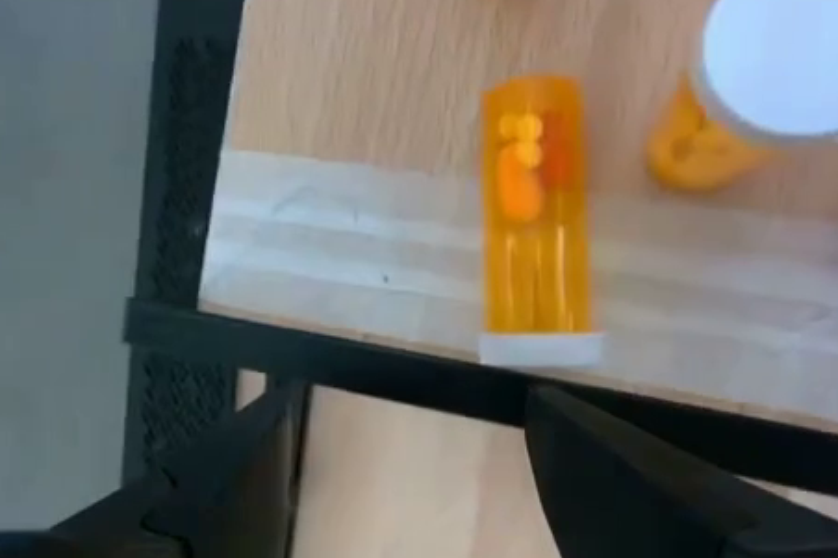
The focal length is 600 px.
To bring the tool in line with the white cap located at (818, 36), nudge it right.
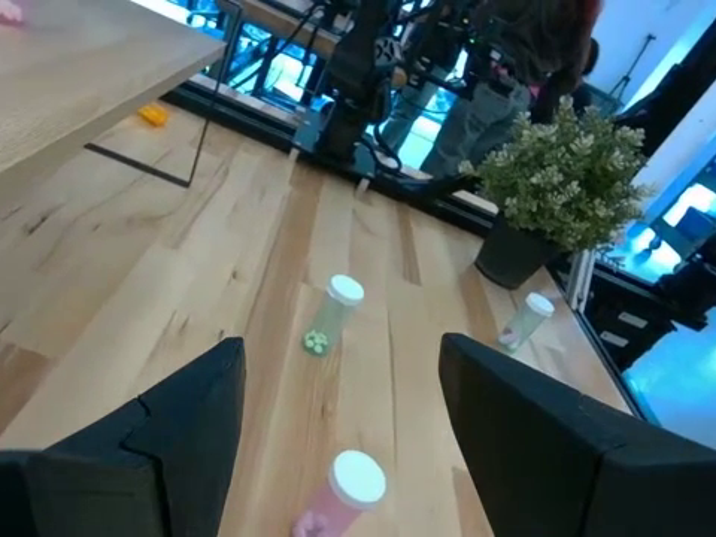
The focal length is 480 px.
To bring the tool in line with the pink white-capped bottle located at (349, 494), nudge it right.
